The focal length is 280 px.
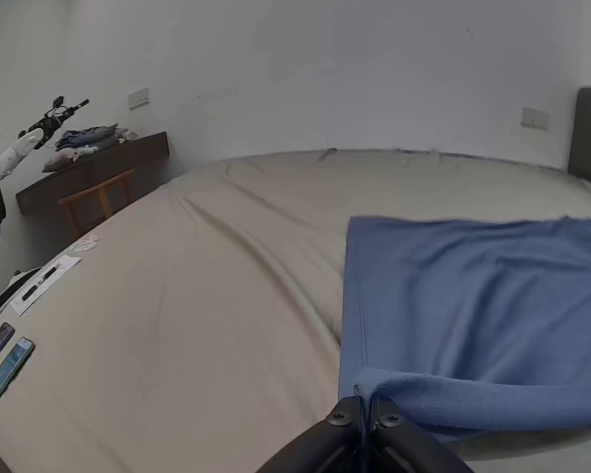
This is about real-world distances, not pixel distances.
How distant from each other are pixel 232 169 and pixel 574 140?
171.8 centimetres

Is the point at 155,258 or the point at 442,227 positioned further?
the point at 155,258

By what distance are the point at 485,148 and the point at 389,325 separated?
1.36 meters

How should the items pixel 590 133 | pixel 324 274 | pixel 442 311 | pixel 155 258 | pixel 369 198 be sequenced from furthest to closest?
1. pixel 590 133
2. pixel 369 198
3. pixel 155 258
4. pixel 324 274
5. pixel 442 311

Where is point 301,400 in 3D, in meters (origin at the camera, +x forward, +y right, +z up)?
(0.210, 0.000, -0.135)

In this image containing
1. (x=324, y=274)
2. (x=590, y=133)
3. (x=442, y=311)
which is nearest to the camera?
(x=442, y=311)

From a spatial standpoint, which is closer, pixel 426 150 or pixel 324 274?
pixel 324 274

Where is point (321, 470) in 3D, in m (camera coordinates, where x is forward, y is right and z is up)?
(0.059, 0.003, -0.062)

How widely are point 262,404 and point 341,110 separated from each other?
1.34 metres

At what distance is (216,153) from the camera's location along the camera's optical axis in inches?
60.46

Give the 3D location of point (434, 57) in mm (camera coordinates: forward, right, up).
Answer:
(1069, 587, 879)

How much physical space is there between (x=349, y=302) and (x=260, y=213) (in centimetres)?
39.2

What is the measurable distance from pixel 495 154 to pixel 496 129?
13.3 cm

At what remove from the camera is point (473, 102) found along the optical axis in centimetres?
110.2

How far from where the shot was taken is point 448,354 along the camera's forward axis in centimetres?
20.3

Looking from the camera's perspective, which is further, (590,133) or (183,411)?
(590,133)

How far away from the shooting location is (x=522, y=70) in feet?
3.10

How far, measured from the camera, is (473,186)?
717 mm

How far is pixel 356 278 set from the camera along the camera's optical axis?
34.2cm

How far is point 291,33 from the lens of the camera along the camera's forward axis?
1185 mm

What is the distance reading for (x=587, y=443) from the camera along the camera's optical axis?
0.09 meters

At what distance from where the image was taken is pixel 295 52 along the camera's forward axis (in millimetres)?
1221

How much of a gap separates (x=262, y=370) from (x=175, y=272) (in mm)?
274
